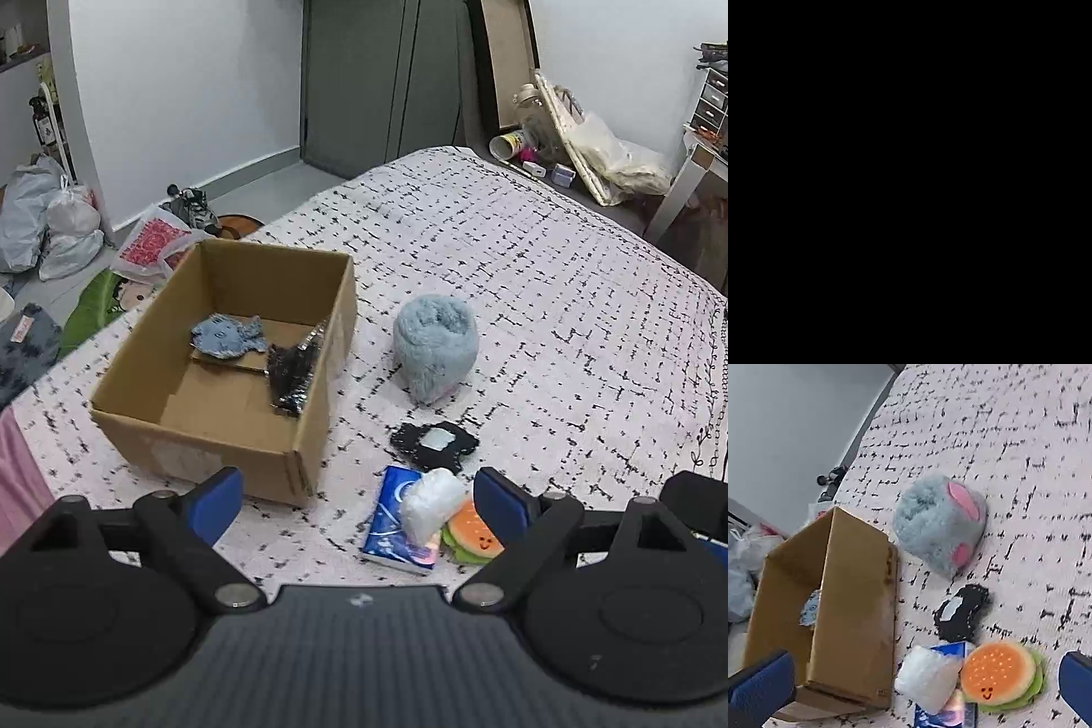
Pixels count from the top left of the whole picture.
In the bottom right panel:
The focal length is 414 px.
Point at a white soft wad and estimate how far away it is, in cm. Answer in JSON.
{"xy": [928, 676], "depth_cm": 27.6}
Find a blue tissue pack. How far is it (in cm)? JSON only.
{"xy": [947, 715], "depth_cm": 29.0}
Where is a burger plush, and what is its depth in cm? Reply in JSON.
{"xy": [999, 674], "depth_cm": 26.4}
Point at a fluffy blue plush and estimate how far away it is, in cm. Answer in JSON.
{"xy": [939, 526], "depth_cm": 35.7}
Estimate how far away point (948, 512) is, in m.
0.356
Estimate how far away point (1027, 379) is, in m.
0.451
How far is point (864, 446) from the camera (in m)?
0.646
